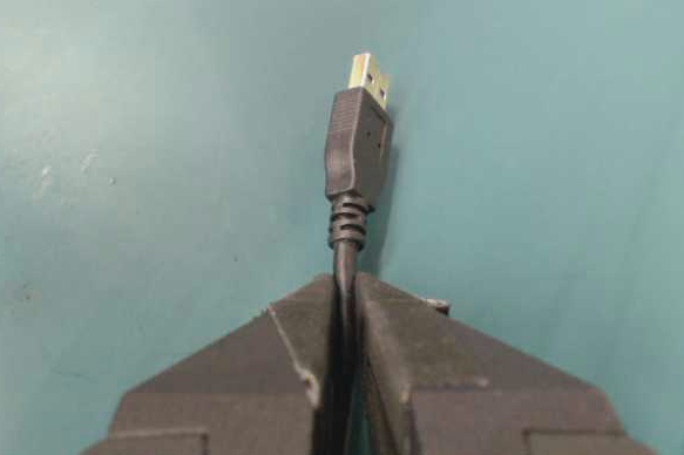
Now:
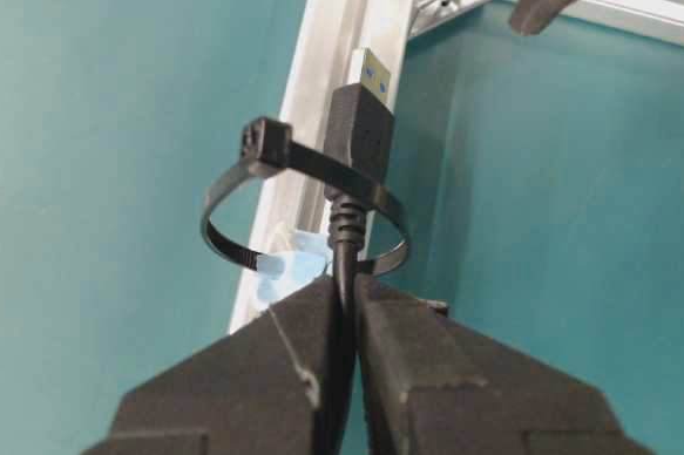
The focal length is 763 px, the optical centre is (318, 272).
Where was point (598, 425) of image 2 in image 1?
on the gripper
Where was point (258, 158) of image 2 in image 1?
moved
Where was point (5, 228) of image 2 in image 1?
hidden
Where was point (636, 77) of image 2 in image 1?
out of view
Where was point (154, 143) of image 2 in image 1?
[611, 248]
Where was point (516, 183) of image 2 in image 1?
out of view
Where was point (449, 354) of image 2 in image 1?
on the gripper
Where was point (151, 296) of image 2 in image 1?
hidden
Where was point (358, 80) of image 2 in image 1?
moved
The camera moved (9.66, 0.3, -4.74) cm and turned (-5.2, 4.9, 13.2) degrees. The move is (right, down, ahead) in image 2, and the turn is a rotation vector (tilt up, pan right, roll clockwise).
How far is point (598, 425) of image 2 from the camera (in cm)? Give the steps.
In image 1: it moves with the camera, so can't triangulate
Estimated depth ≈ 7.6 cm
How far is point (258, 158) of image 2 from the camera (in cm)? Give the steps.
In image 1: it moved, so can't triangulate
Estimated depth ≈ 12.9 cm
